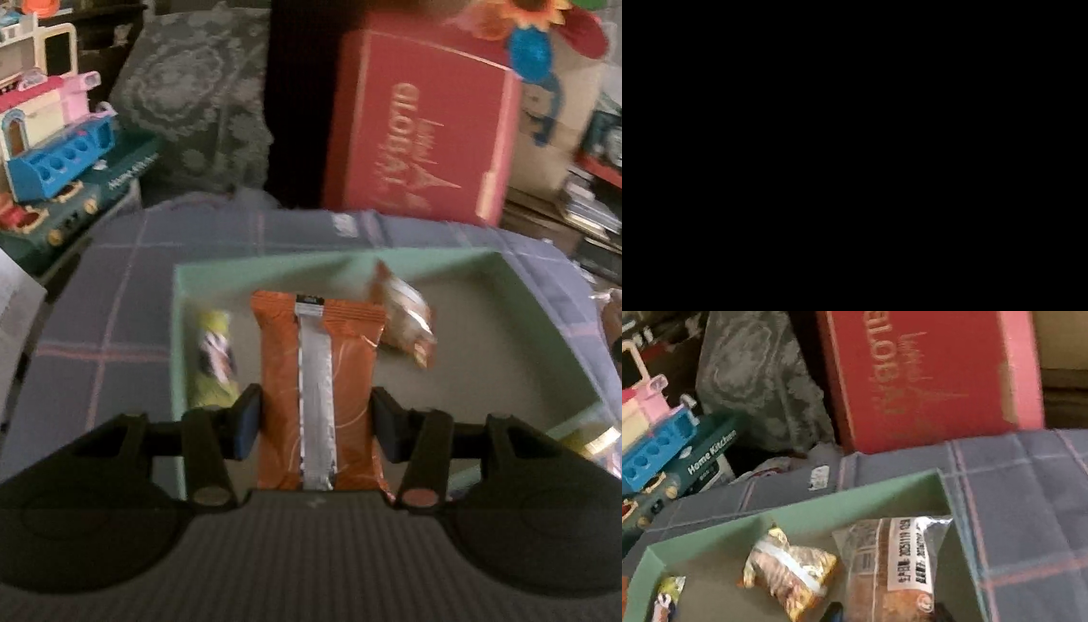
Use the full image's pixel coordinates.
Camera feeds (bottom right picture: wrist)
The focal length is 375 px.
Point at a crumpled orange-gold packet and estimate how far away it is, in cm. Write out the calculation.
Pixel: (792, 573)
Endpoints: (747, 557), (826, 594)
Size in the image = sqrt((826 - 747)^2 + (594 - 557)^2) = 87 px
Actual size: about 8.5 cm
Depth = focal length * actual size / size in the image = 375 * 8.5 / 87 = 36.6 cm
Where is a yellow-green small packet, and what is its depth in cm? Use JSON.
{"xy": [663, 613], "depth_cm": 37.6}
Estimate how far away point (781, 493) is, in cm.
53.0
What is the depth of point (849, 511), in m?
0.41
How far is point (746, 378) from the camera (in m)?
0.95
